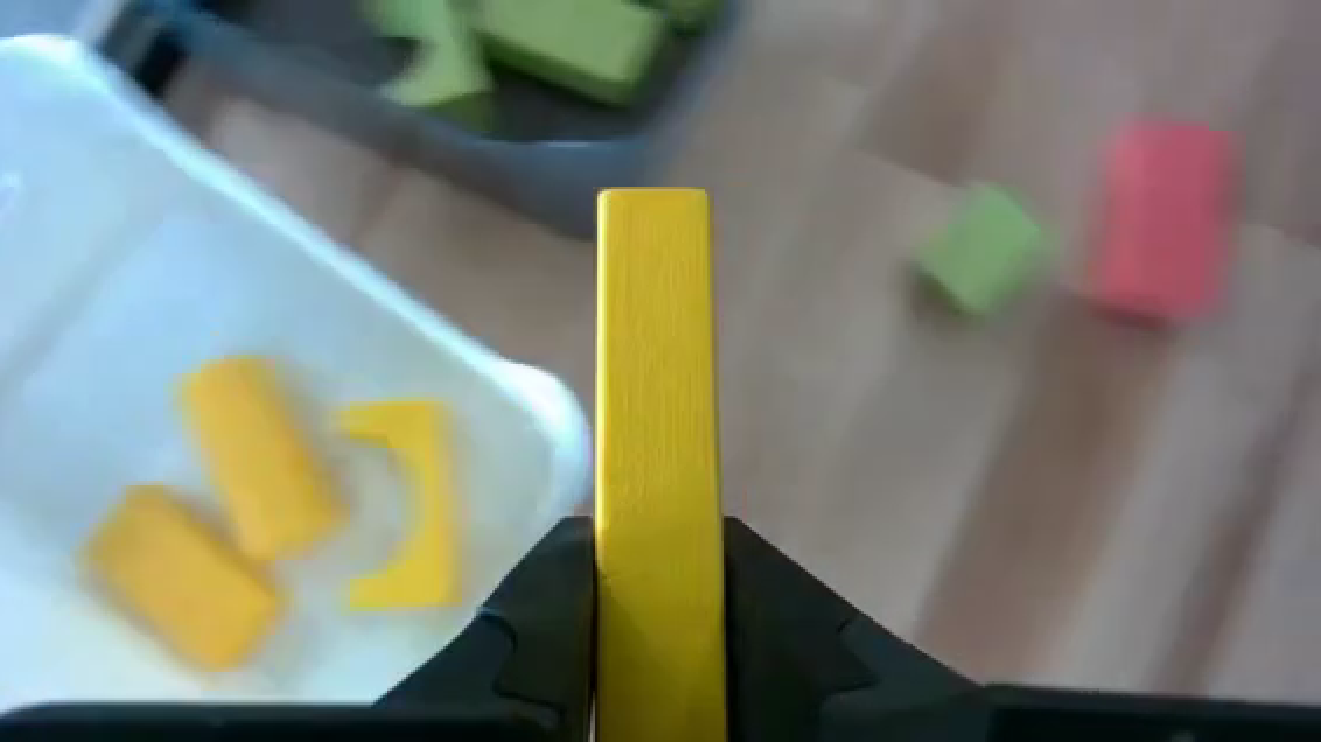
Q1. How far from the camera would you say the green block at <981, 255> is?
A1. About 24.1 centimeters

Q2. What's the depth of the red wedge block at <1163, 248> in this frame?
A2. About 24.1 centimeters

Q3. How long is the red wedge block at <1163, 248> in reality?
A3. About 6.5 centimeters

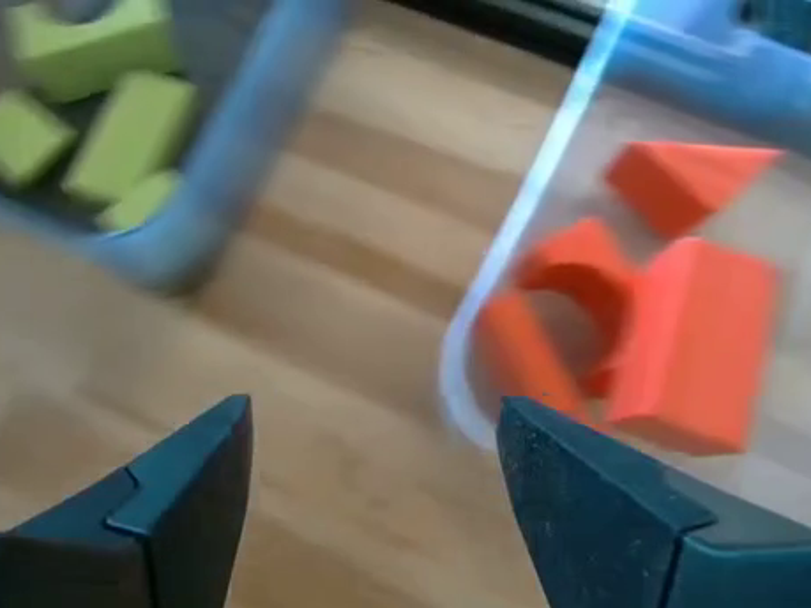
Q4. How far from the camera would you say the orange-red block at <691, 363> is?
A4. About 16.7 centimeters

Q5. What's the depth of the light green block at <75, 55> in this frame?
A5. About 23.7 centimeters

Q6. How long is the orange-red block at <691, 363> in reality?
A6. About 6.4 centimeters

